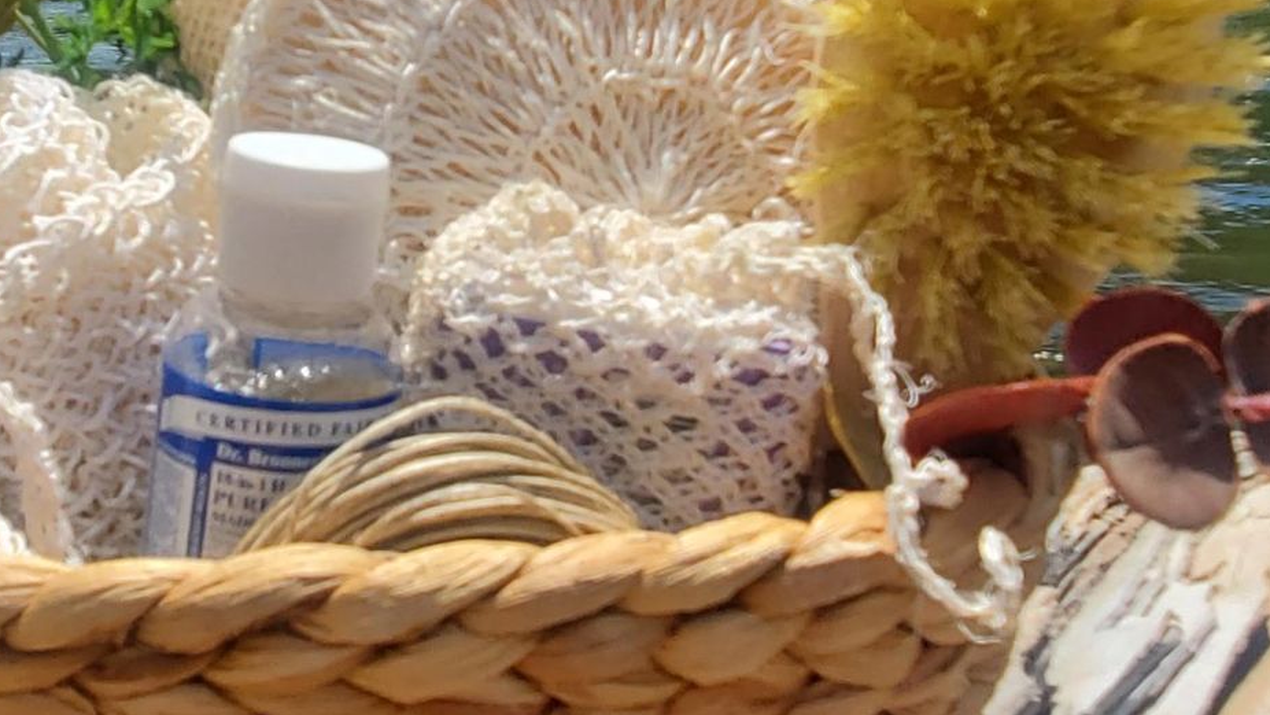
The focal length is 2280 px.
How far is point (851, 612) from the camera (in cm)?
31.2
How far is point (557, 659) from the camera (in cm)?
30.6
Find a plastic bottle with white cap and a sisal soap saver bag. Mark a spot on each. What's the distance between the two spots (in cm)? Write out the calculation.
Plastic bottle with white cap: at (272, 338), depth ≈ 36.9 cm
Sisal soap saver bag: at (641, 346), depth ≈ 36.1 cm
Gap in the image plane ≈ 5.9 cm
Depth gap = 36.9 - 36.1 = 0.8 cm
Straight-line distance = sqrt(gap in the image plane^2 + depth gap^2) = sqrt(5.9^2 + 0.8^2) = 6.0 cm
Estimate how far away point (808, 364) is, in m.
0.36
